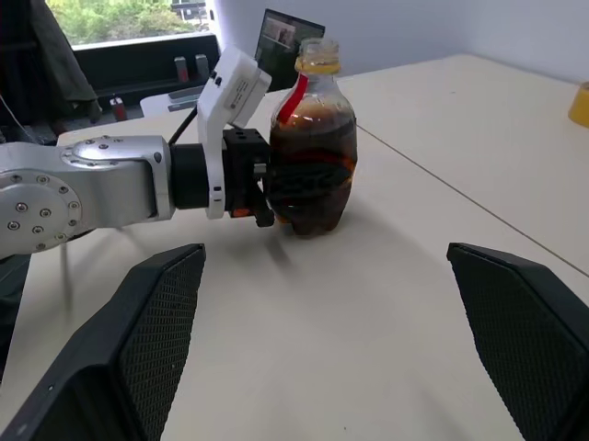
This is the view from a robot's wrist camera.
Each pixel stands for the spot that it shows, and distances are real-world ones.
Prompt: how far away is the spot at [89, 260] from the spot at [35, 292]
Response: 46 mm

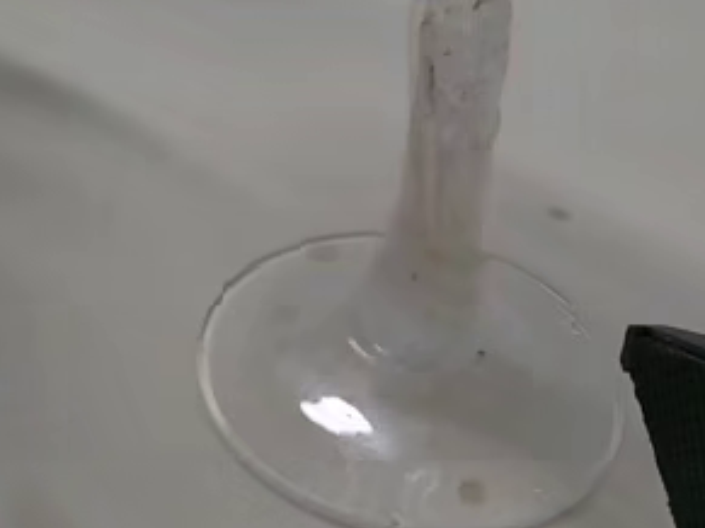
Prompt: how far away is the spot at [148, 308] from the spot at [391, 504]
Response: 59 mm

